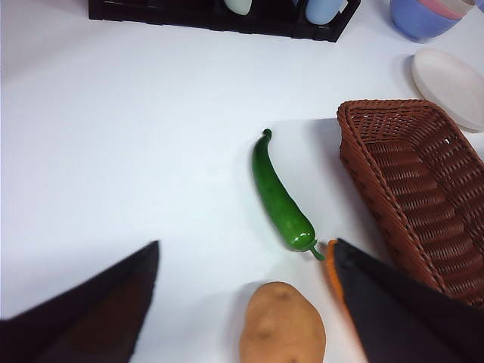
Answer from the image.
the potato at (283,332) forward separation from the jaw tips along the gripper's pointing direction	7.7 centimeters.
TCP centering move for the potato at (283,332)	Right by 2.5 centimeters, down by 11.4 centimeters.
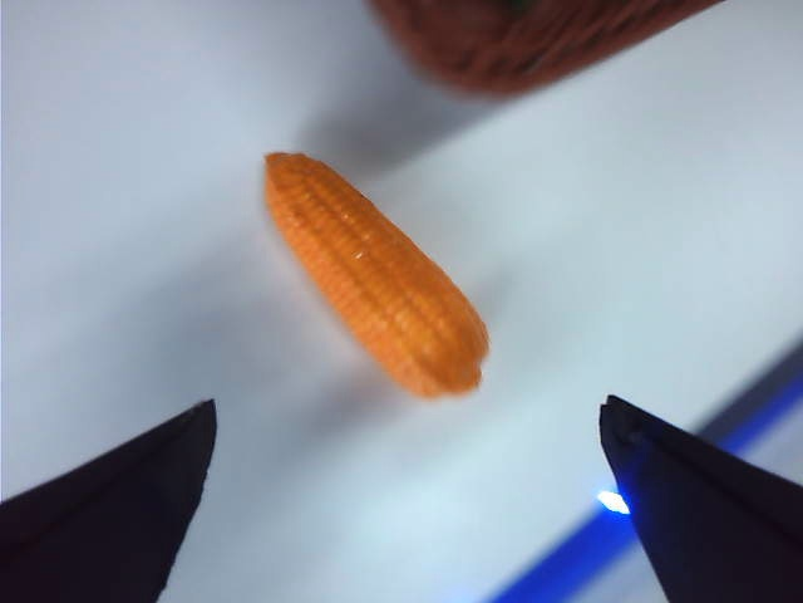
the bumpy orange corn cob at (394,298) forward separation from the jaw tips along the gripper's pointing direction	9.2 centimeters.
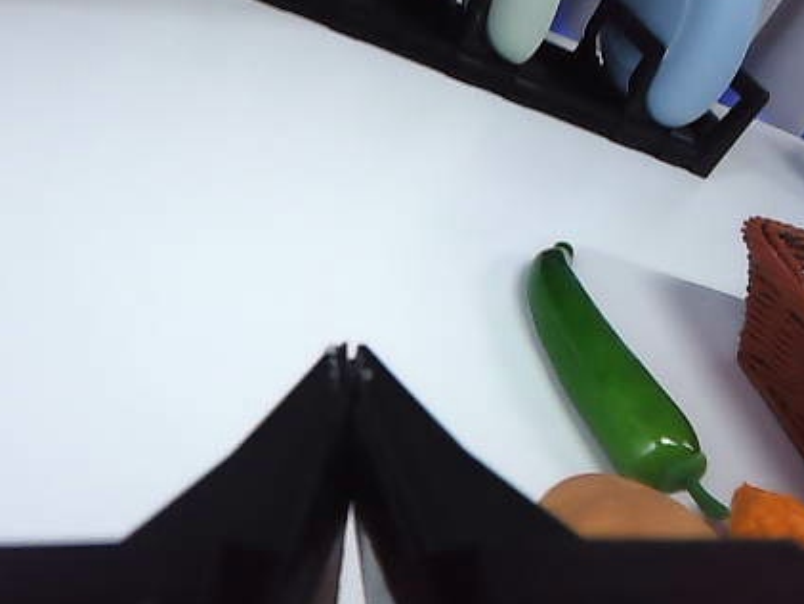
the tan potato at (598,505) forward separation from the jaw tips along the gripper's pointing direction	7.8 centimeters.
